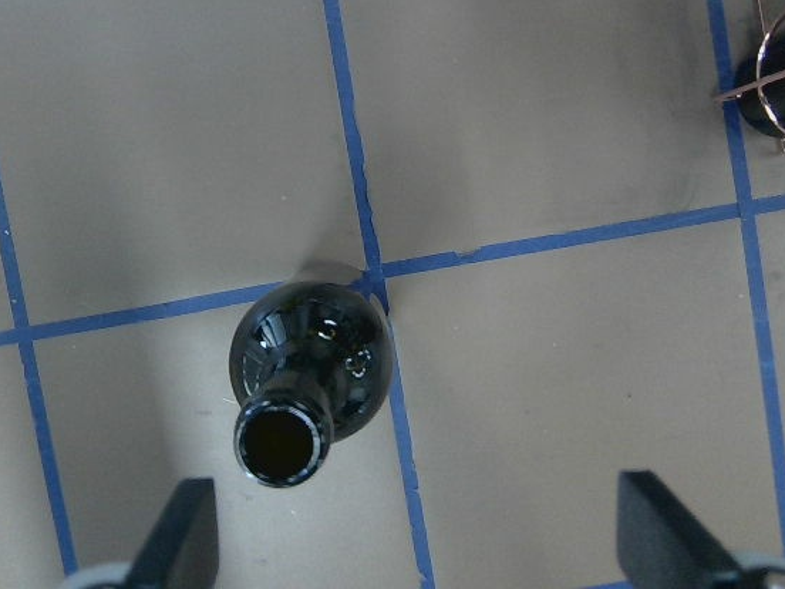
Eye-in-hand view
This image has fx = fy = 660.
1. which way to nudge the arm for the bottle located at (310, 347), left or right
left
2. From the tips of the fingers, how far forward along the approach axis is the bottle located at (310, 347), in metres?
0.103
